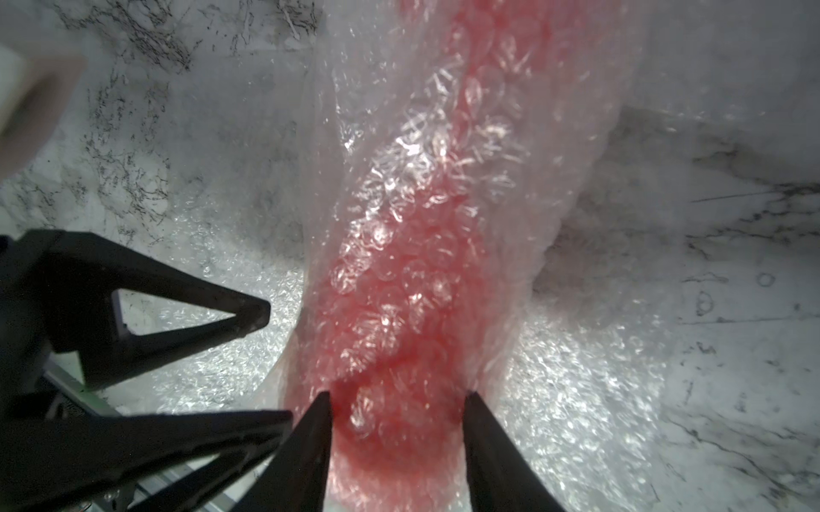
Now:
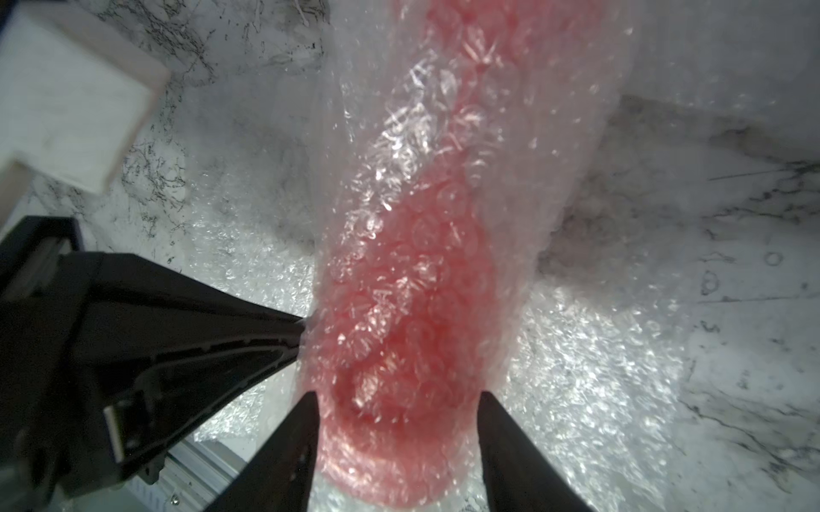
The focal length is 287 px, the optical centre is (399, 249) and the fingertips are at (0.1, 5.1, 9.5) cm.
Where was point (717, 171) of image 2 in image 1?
[707, 192]
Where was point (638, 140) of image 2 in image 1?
[625, 156]
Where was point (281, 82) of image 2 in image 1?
[271, 95]
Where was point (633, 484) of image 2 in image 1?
[612, 503]
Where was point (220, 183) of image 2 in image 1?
[203, 195]
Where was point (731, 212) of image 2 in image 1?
[723, 233]
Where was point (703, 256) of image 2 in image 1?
[696, 276]
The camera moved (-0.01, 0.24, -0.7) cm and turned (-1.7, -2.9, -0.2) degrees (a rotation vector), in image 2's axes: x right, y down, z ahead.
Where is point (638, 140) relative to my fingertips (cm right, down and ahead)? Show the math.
In image 1: (625, 156)
Lens distortion: small
Without the rotation = (625, 156) rotated by (1.7, 2.9, 0.2) degrees = (652, 143)
Parallax in x = 652 - 638 = 14 px
Pixels from centre = 652 - 399 = 253 px
Depth = (focal length * move right - pixels from centre * move ahead) / parallax = (287 * (-0.01) - 253 * (-0.7)) / 14 = (-2.87 - (-177.1)) / 14 = 174.23 / 14 = 12.4 cm
Right of the camera: about 10.3 cm
Down from the camera: about -4.4 cm
Offset = (right, down, depth) - fingertips = (10.3, -4.4, 12.4) - (0.1, 5.1, 9.5) = (10.2, -9.5, 2.9) cm
Between the fingers? no
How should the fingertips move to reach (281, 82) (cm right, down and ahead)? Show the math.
In image 1: (271, 95)
Lens distortion: small
Without the rotation = (271, 95) rotated by (1.7, 2.9, 0.2) degrees = (287, 87)
Parallax in x = 287 - 281 = 6 px, too small to triangulate
Estimated depth: about 19.6 cm
Right of the camera: about -8.1 cm
Down from the camera: about -10.6 cm
Offset = (right, down, depth) - fingertips = (-8.1, -10.6, 19.6) - (0.1, 5.1, 9.5) = (-8.2, -15.7, 10.1) cm
Between the fingers? no
